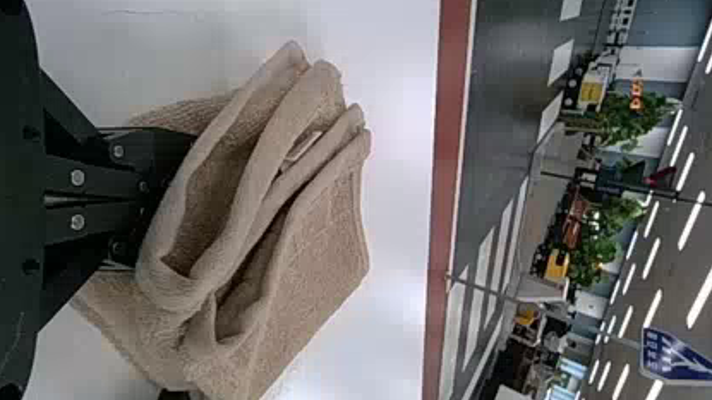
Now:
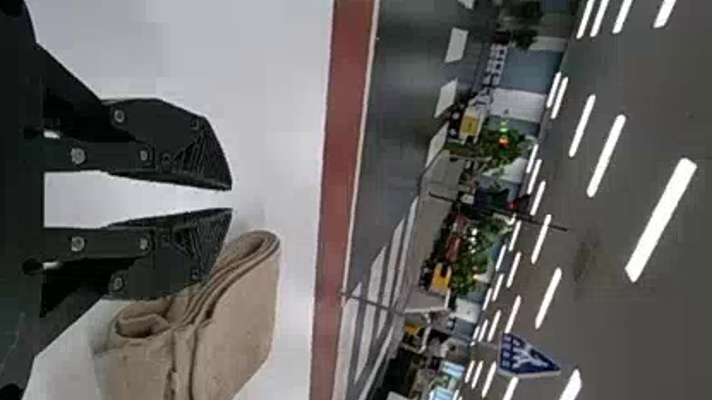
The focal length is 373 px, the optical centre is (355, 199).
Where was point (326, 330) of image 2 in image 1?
[432, 314]
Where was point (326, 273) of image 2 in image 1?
[430, 255]
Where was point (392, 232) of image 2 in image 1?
[500, 214]
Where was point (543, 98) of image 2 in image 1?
[691, 51]
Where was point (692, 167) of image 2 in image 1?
out of view
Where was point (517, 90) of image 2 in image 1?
[652, 45]
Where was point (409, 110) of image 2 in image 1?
[517, 78]
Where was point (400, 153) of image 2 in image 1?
[506, 129]
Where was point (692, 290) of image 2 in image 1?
out of view
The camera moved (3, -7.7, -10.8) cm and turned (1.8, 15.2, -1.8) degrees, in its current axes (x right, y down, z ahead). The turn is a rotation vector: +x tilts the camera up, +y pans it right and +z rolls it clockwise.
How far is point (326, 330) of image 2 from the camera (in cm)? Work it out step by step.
Match in image 1: (432, 314)
Lens distortion: small
With the camera's turn undone = (432, 314) rotated by (-1.8, -15.2, 1.8) degrees = (328, 326)
Disparity in y = 326 - 330 = -4 px, too small to triangulate
Depth ~ 367.8 cm
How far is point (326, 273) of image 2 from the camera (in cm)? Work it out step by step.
Match in image 1: (430, 255)
Lens distortion: small
With the camera's turn undone = (430, 255) rotated by (-1.8, -15.2, 1.8) degrees = (328, 267)
Disparity in y = 267 - 273 = -6 px, too small to triangulate
Depth ~ 330.1 cm
